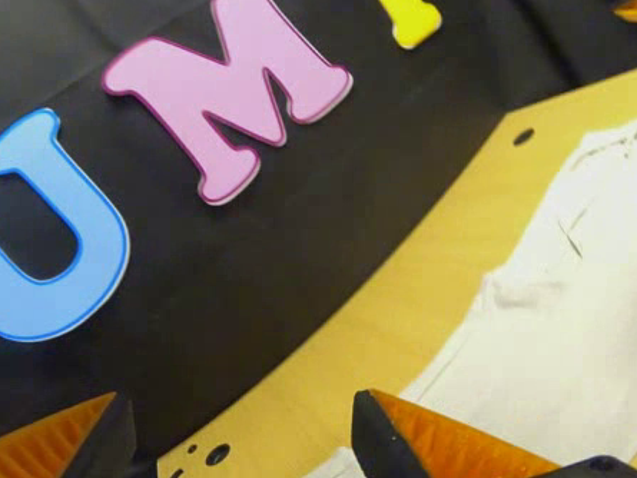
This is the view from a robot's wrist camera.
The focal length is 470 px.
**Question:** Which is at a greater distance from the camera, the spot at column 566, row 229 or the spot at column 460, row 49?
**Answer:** The spot at column 460, row 49

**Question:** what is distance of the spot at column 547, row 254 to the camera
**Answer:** 22 inches

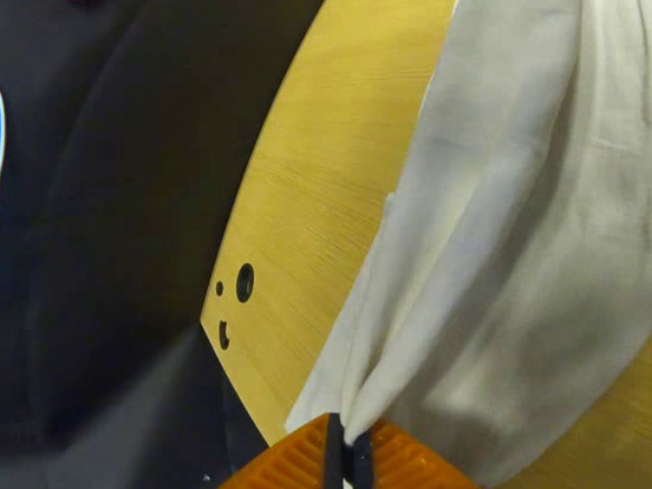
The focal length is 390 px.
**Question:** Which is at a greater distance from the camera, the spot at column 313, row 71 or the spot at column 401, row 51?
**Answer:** The spot at column 313, row 71

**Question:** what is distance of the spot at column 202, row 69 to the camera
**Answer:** 19 inches

